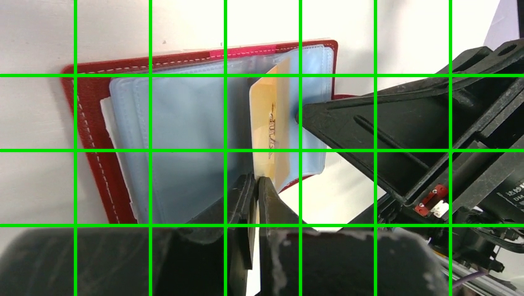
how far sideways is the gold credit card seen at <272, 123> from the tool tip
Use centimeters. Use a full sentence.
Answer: The left/right displacement of the gold credit card seen at <272, 123> relative to the tool tip is 0.8 centimetres to the right.
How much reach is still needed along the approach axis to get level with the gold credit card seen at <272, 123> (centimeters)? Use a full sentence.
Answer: The approach depth from the fingertips to the gold credit card seen at <272, 123> is about 2.5 centimetres.
